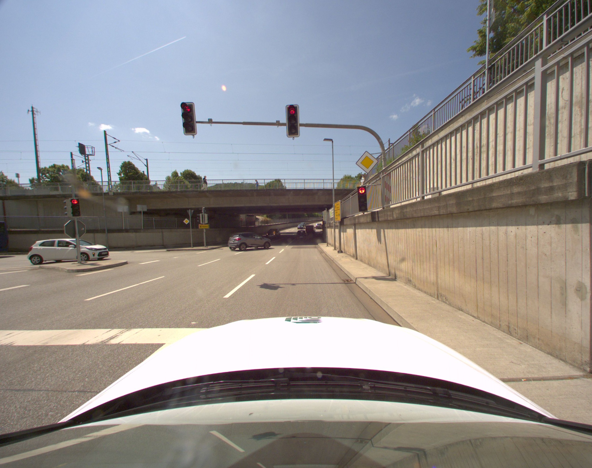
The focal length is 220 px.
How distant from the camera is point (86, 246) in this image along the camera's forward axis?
559 inches

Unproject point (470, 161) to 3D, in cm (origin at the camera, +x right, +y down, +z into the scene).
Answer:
(267, -110, 347)

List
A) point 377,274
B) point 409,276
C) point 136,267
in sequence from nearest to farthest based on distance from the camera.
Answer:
point 409,276, point 377,274, point 136,267

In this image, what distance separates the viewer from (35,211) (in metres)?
24.4

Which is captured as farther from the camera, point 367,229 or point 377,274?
point 367,229

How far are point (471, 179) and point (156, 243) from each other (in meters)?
29.5

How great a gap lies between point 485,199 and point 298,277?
5.78 metres

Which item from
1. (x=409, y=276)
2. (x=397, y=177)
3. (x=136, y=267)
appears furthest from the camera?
(x=136, y=267)

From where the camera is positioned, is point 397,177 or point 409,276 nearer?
point 409,276

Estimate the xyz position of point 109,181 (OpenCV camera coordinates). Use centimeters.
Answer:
(-2048, -539, 2379)

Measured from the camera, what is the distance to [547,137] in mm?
2406

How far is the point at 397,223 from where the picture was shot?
6114 mm

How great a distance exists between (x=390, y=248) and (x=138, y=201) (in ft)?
98.4

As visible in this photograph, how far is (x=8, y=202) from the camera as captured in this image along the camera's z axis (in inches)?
910

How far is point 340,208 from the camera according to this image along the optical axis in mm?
13695

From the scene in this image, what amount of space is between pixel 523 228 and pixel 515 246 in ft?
0.83

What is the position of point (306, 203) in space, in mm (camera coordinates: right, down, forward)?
(826, -3885, 29639)

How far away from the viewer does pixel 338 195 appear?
99.3 feet

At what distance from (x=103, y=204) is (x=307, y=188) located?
941 inches

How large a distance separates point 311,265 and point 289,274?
2.49 m

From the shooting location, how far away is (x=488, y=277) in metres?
3.15

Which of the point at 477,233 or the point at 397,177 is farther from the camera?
the point at 397,177

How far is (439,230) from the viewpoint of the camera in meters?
4.22
